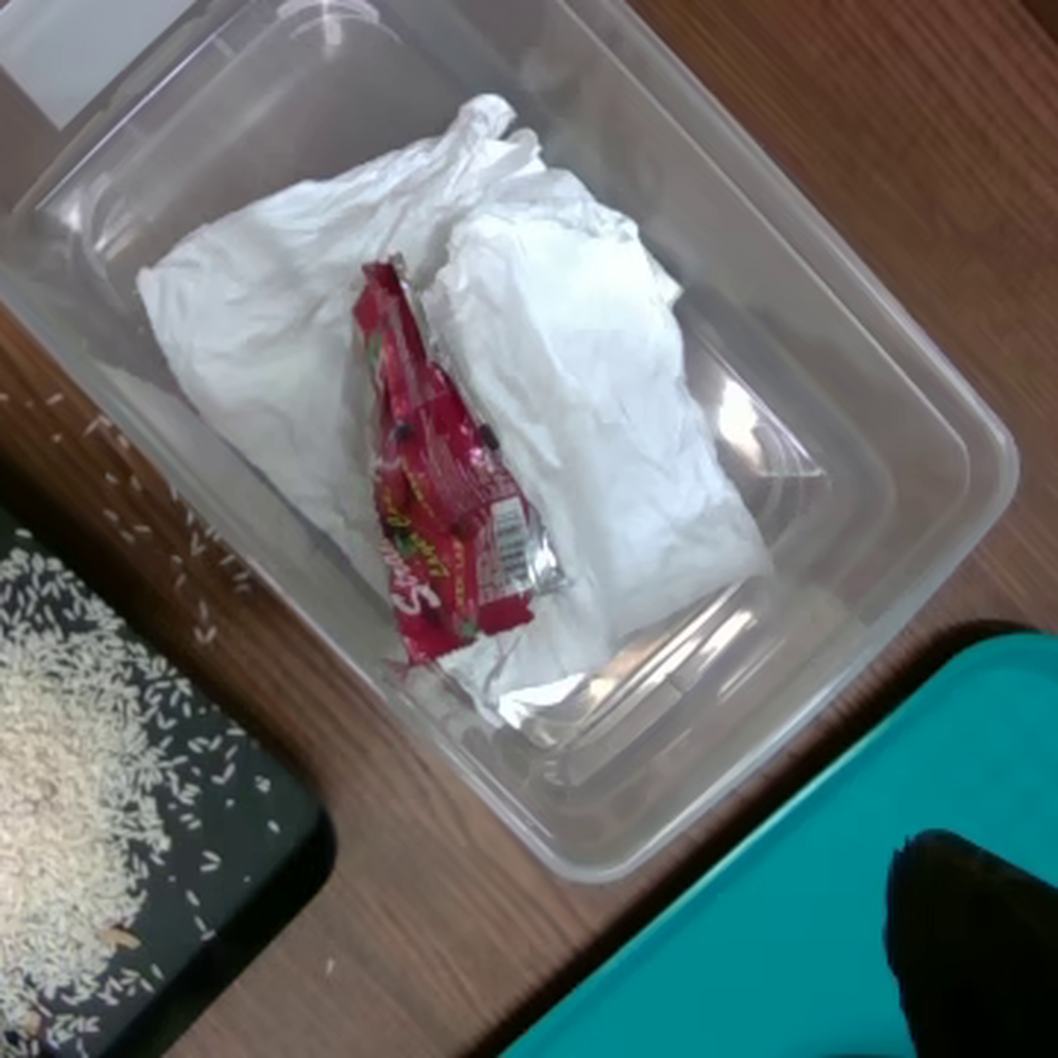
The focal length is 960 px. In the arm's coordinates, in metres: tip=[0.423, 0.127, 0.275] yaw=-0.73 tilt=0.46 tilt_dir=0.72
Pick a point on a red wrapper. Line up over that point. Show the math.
Red wrapper: at (465, 539)
Where the gripper would land: (397, 636)
Gap right in the picture ≈ 0.023 m
Gap up in the picture ≈ 0.031 m
Picture right, in the arm's axes = (cos(yaw), sin(yaw)) = (cos(-0.73), sin(-0.73)) = (0.745, -0.667)
Picture up, in the arm's axes = (-sin(yaw), cos(yaw)) = (0.667, 0.745)
Move = gap right × picture right + gap up × picture up = 0.023 × (0.745, -0.667) + 0.031 × (0.667, 0.745) = (0.038, 0.008) m
New position = tip + move = (0.423, 0.127) + (0.038, 0.008) = (0.461, 0.135) m
Distance to move = √(0.038² + 0.008²) = 0.039 m
Lined up already (within 0.02 m)? 0.039 ≥ 0.02, so no
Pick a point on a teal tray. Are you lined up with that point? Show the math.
Teal tray: at (1027, 759)
Where the gripper would land: (397, 636)
Gap right in the picture ≈ 0.256 m
Gap up in the picture ≈ -0.055 m
Picture right, in the arm's axes = (cos(yaw), sin(yaw)) = (cos(-0.73), sin(-0.73)) = (0.745, -0.667)
Picture up, in the arm's axes = (-sin(yaw), cos(yaw)) = (0.667, 0.745)
Move = gap right × picture right + gap up × picture up = 0.256 × (0.745, -0.667) + (-0.055) × (0.667, 0.745) = (0.154, -0.212) m
New position = tip + move = (0.423, 0.127) + (0.154, -0.212) = (0.577, -0.085) m
Distance to move = √(0.154² + (-0.212)²) = 0.262 m
Lined up (within 0.02 m)? 0.262 ≥ 0.02, so no
